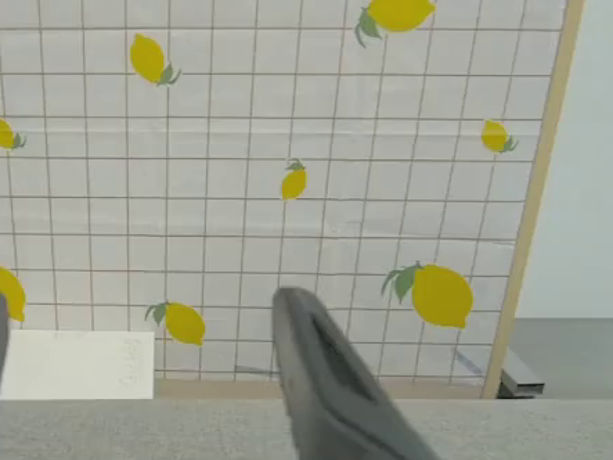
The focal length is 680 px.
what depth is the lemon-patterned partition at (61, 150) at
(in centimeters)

approximately 80.8 cm

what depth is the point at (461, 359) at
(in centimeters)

approximately 101.8 cm

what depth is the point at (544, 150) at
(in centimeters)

approximately 92.7 cm

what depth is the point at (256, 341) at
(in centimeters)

approximately 95.2 cm

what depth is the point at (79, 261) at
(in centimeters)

approximately 86.2 cm

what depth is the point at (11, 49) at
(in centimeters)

approximately 75.5 cm

